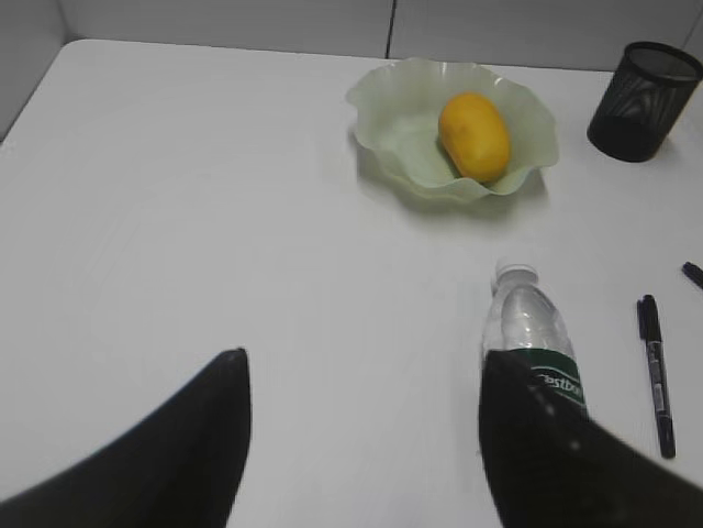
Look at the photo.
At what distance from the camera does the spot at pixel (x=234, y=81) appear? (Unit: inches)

24.8in

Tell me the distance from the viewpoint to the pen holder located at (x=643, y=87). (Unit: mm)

548mm

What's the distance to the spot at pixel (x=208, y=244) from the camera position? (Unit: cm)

46.0cm

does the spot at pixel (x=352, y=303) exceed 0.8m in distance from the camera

no

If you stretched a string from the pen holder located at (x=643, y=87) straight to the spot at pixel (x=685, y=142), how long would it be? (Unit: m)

0.136m

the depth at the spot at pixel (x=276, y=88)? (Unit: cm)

62.8cm

